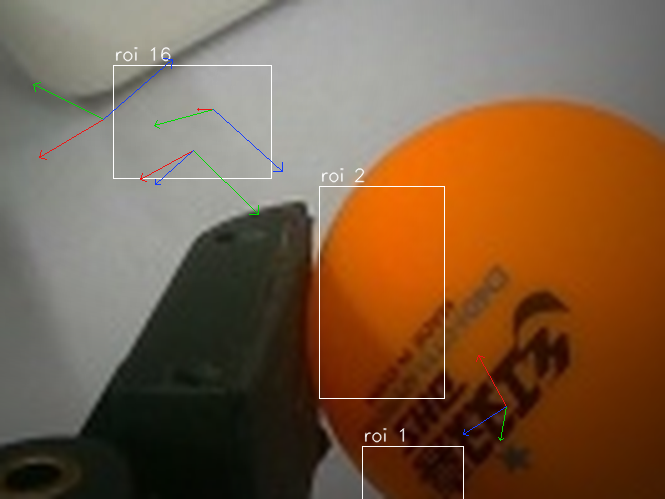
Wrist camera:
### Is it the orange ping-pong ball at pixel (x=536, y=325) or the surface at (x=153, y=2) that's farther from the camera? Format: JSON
{"result": "surface at (x=153, y=2)"}

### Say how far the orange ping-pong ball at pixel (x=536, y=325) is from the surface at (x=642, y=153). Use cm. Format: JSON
{"result_cm": 1.9}

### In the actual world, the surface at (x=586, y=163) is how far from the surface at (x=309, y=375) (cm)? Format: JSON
{"result_cm": 3.2}

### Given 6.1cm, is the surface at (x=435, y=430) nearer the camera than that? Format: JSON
{"result": false}

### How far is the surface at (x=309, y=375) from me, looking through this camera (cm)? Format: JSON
{"result_cm": 10.1}

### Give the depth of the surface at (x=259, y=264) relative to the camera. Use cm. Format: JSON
{"result_cm": 9.8}

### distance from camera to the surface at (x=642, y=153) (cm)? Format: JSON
{"result_cm": 9.3}

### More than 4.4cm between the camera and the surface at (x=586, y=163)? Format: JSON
{"result": true}

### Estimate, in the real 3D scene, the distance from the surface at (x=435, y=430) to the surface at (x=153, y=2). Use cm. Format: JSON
{"result_cm": 21.4}

